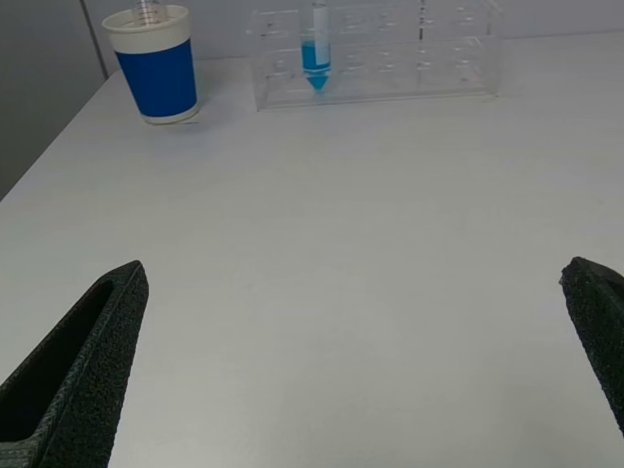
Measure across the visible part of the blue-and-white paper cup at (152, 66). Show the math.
True size ≈ 6.5 cm
Opposite edges: (122, 70), (192, 61)
Apparent size = √((192 − 122)² + (70 − 61)²) = 71 px
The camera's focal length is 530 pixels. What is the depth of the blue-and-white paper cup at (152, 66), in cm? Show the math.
Depth = focal length × true size ÷ apparent size = 530 × 6.5 ÷ 71 = 48.5 cm
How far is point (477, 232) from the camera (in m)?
0.347
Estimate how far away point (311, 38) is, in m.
0.505
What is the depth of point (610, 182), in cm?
38.1
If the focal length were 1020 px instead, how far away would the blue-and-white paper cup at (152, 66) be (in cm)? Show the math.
Depth = focal length × true size ÷ apparent size = 1020 × 6.5 ÷ 71 = 93.4 cm
